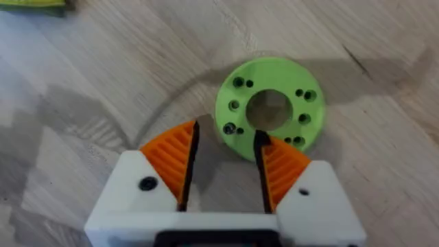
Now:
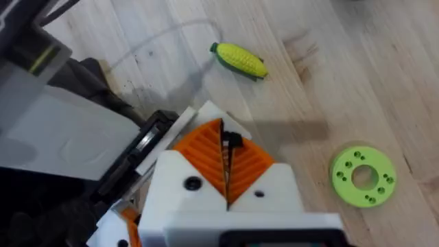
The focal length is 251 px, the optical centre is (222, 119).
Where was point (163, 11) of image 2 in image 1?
out of view
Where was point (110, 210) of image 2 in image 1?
out of view
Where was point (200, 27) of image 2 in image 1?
out of view
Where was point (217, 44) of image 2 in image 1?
out of view
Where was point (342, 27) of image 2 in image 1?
out of view
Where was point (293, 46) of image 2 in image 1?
out of view
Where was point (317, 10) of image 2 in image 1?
out of view
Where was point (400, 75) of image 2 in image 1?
out of view
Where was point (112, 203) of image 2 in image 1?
out of view
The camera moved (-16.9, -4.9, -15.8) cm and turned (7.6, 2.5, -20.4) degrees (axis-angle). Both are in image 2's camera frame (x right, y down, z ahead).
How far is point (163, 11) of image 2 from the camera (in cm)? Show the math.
In image 1: out of view, so can't triangulate
Depth ≈ 41.1 cm
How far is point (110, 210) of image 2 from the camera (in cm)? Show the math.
In image 1: out of view, so can't triangulate
Depth ≈ 22.9 cm
